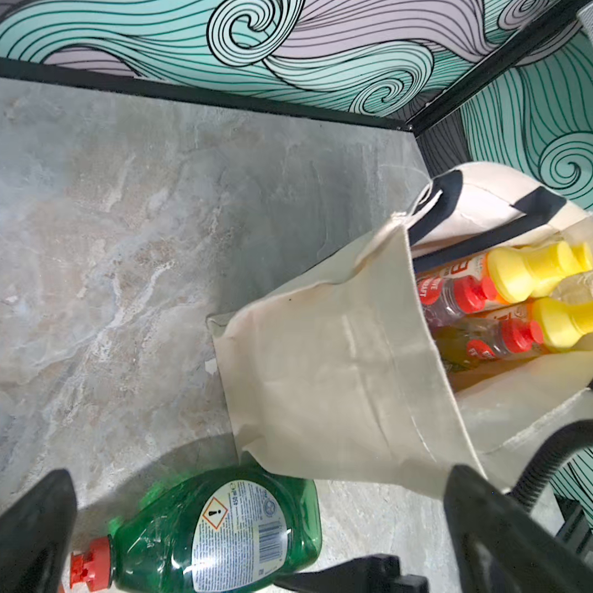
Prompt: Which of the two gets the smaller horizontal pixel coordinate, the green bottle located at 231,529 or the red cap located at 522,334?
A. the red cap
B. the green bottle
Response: B.

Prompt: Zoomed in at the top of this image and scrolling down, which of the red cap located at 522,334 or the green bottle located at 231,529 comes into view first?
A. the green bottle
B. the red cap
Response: B.

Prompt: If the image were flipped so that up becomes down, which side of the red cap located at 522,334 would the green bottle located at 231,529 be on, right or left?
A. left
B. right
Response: A.

